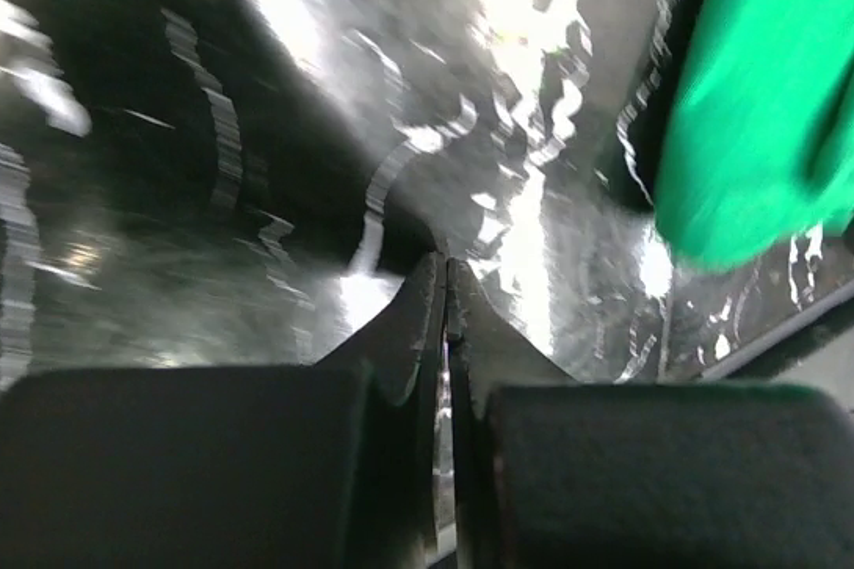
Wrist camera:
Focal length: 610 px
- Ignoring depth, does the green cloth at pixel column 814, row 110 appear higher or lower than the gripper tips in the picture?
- The green cloth at pixel column 814, row 110 is higher in the picture.
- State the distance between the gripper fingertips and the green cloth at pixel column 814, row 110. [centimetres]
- Around 13.1 cm to the green cloth at pixel column 814, row 110.
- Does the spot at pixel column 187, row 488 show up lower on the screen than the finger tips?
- Yes.
